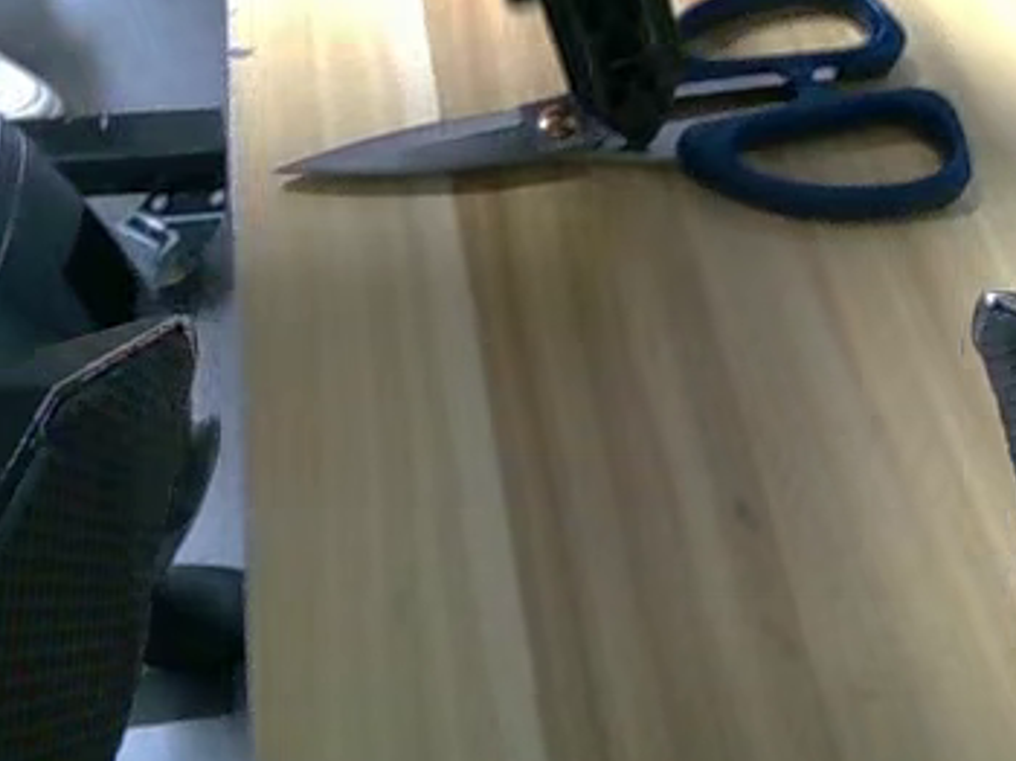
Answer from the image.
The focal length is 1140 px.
(1) What's the camera depth reading for the handle seen at 715,152? Use a full sentence.
Solution: From the viewpoint of this photo, the handle seen at 715,152 is 30 centimetres away.
(2) Determine the length of the handle seen at 715,152. Use a full sentence.
Solution: In real life, the handle seen at 715,152 is about 8 centimetres long.
(3) How far away does the blue-handled scissors sit from the point where this was shot? Use a full sentence.
Solution: The blue-handled scissors lies at roughly 30 centimetres from the camera.
